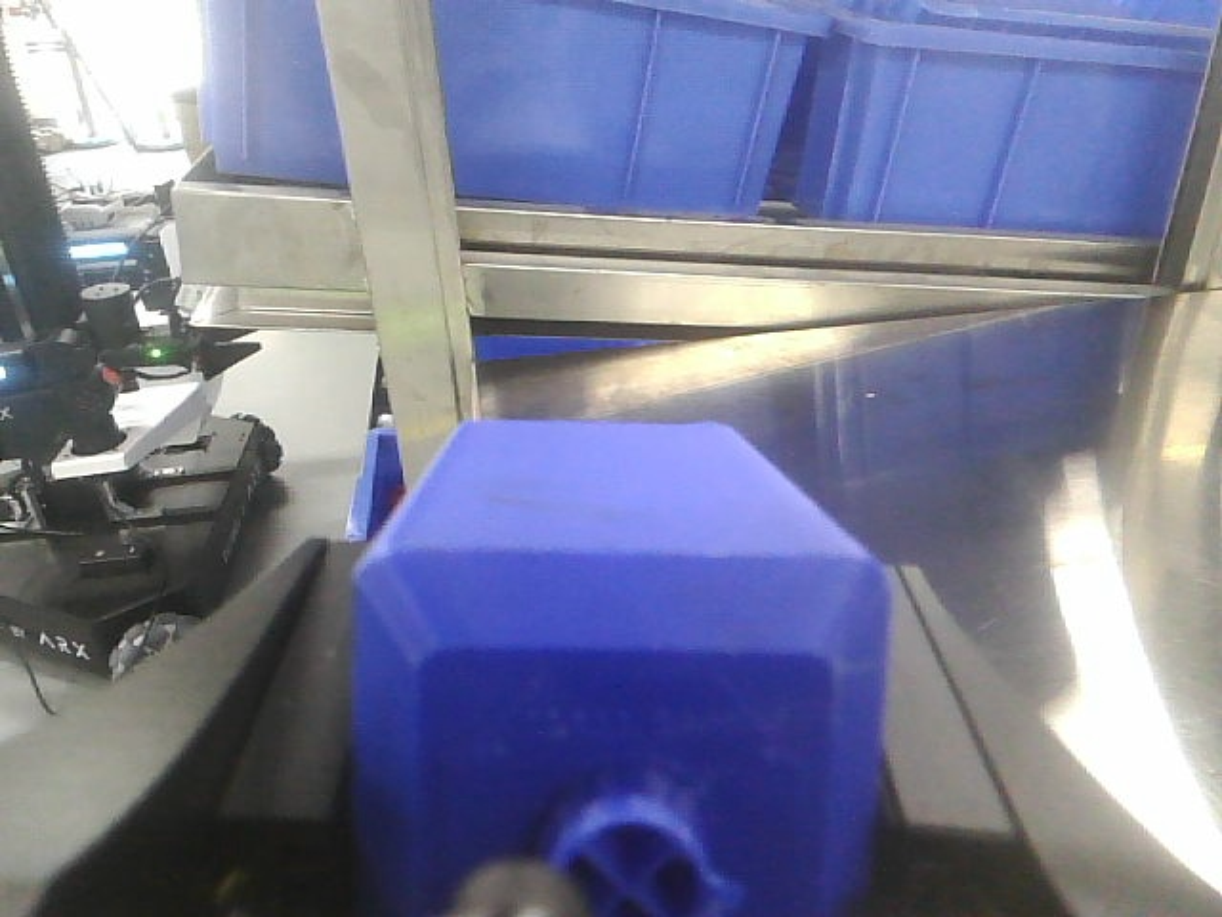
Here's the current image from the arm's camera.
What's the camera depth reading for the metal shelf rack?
61.4 centimetres
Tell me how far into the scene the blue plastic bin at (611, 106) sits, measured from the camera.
71.5 centimetres
